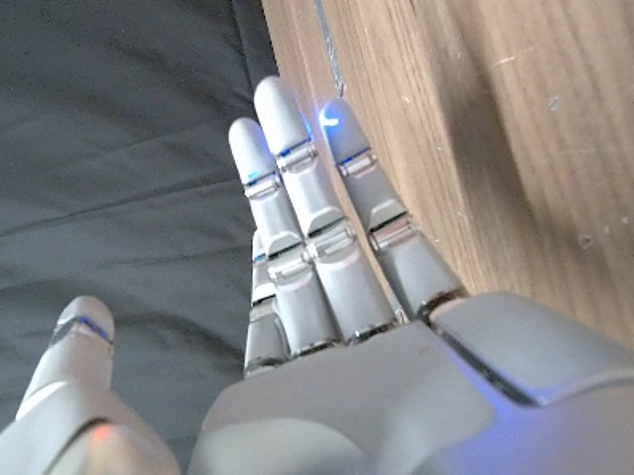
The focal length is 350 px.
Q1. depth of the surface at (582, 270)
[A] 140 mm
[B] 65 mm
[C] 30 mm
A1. [A] 140 mm

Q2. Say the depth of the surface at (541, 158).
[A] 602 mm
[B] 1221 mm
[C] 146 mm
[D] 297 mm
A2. [C] 146 mm

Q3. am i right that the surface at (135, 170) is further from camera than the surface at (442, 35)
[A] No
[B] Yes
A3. [B] Yes

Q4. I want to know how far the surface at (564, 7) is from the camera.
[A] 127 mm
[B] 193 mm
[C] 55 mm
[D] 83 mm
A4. [A] 127 mm

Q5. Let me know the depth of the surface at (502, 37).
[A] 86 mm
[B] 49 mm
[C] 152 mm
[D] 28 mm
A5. [C] 152 mm

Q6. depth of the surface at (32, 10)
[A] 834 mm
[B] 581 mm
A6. [B] 581 mm

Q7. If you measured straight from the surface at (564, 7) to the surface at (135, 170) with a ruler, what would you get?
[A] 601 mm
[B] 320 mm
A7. [A] 601 mm

